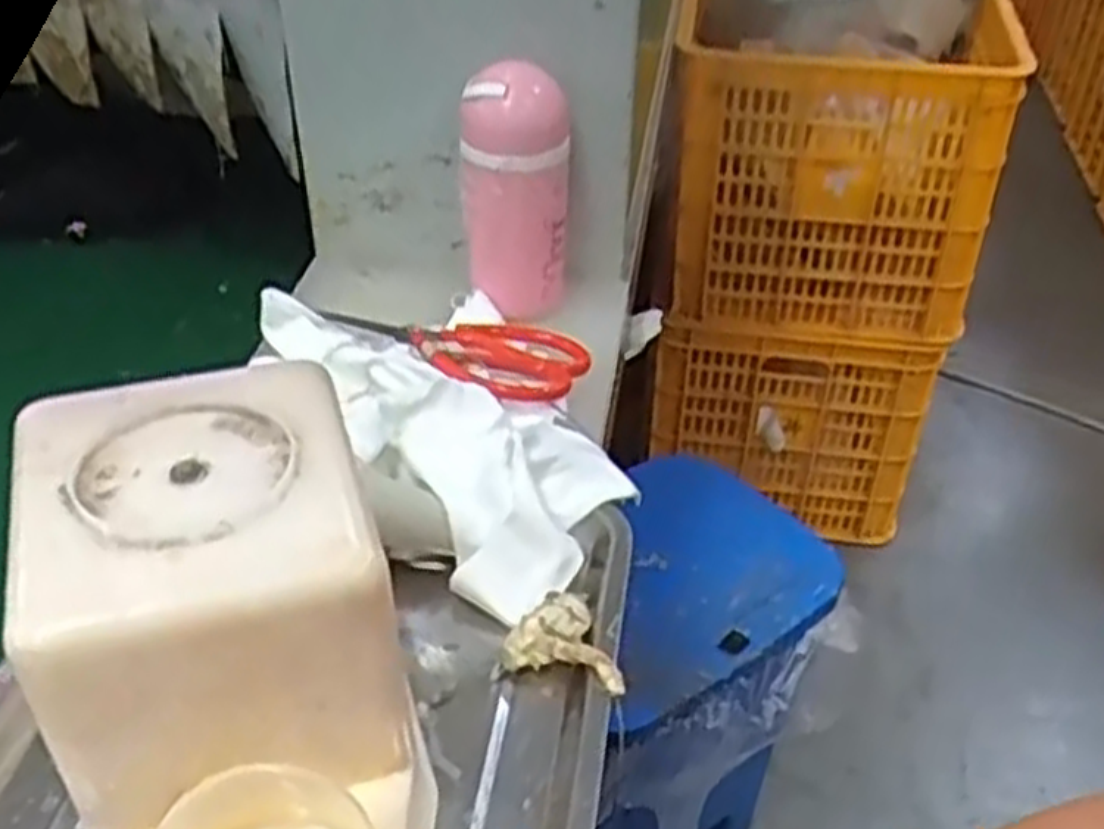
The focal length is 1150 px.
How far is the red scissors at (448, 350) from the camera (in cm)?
75.7
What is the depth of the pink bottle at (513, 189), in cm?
77.7
